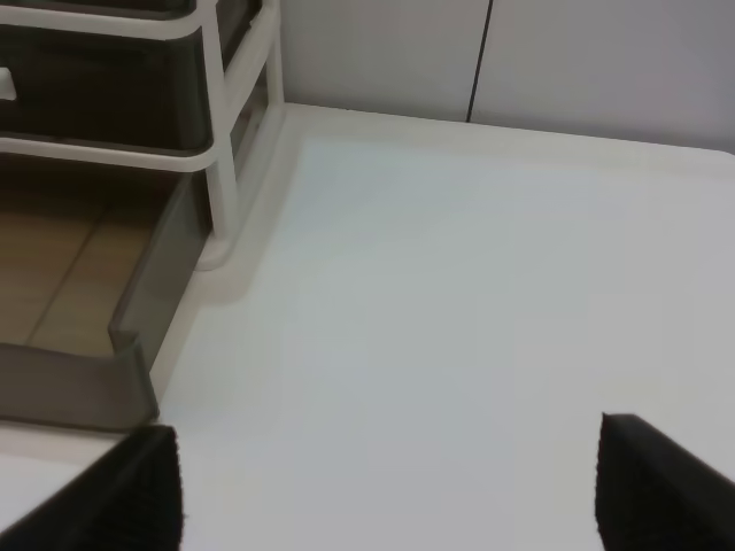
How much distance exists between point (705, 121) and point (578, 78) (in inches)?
5.03

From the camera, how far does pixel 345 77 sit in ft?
2.11

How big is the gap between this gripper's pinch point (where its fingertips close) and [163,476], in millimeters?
39

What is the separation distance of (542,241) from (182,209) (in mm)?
272

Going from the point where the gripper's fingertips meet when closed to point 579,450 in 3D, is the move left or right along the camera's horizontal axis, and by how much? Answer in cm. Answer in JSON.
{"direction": "right", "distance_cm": 12.1}

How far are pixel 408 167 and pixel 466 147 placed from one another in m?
0.06

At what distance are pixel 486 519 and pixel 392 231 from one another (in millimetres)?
232

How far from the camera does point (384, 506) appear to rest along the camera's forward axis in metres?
0.38

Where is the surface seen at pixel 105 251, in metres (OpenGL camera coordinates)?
(-0.185, 0.017, -0.492)

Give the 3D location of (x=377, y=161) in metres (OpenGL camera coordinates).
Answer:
(0.006, 0.098, -0.594)

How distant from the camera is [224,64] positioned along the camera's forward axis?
1.553 ft

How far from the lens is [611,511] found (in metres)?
0.12

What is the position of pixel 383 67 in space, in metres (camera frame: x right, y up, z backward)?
(0.012, 0.189, -0.632)

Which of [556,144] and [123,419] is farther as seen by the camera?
[556,144]

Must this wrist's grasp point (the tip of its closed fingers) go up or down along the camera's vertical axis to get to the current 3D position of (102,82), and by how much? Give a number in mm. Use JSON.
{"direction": "up", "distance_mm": 142}

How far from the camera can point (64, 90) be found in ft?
1.35

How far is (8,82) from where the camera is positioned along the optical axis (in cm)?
41.2

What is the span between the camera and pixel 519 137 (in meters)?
0.64

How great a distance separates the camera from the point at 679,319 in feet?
1.63

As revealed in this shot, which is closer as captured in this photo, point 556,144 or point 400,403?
point 400,403

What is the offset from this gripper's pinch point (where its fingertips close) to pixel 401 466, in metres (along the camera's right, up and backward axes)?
(0.015, -0.078, -0.279)

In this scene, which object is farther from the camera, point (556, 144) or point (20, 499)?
point (556, 144)

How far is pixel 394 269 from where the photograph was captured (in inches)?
20.01

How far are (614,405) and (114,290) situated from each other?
333 mm

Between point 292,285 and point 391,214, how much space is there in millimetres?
108
